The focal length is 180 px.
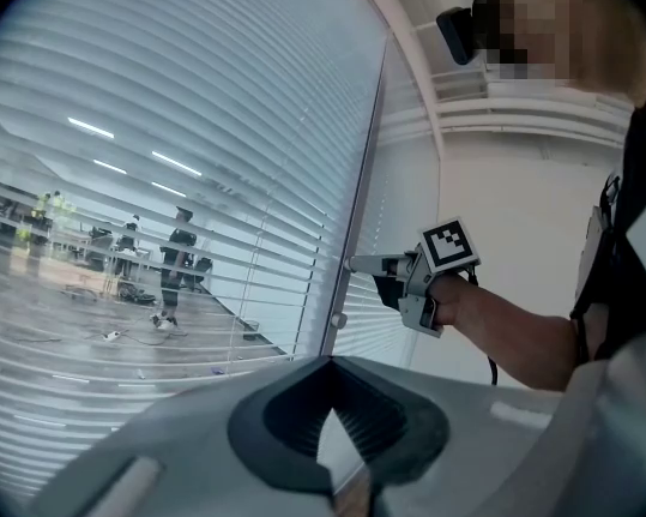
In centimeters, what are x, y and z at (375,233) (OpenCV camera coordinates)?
(14.8, -7.2, 49.5)

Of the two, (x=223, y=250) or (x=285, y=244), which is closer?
(x=223, y=250)

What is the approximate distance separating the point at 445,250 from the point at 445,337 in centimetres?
123.6

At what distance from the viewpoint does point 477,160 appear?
1.303m

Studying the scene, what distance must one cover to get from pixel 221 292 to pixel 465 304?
316 millimetres

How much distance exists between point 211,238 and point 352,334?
39.7 centimetres

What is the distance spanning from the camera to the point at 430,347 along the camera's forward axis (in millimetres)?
1076

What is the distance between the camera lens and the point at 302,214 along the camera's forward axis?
0.944 feet

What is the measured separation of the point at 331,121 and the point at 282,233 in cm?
24.8

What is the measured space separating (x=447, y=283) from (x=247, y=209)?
0.284 m

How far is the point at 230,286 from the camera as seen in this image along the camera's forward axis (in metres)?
0.213

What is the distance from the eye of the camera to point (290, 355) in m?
0.290

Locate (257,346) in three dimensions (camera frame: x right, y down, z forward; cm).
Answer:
(-9.9, 12.9, 24.5)

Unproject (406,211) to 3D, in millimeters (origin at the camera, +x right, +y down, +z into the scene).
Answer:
(345, -196, 696)

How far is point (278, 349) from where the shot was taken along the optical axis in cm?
27.3

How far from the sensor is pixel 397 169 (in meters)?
0.592

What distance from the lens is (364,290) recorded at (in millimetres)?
469

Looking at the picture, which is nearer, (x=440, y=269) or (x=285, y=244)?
(x=440, y=269)

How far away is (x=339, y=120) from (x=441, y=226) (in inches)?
11.66

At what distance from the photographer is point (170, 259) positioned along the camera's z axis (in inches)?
6.32

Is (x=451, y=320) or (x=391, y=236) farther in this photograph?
(x=391, y=236)

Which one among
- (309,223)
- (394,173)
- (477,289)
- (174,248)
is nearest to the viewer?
(174,248)

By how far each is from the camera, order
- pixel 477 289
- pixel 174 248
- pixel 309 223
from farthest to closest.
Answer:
pixel 309 223, pixel 477 289, pixel 174 248
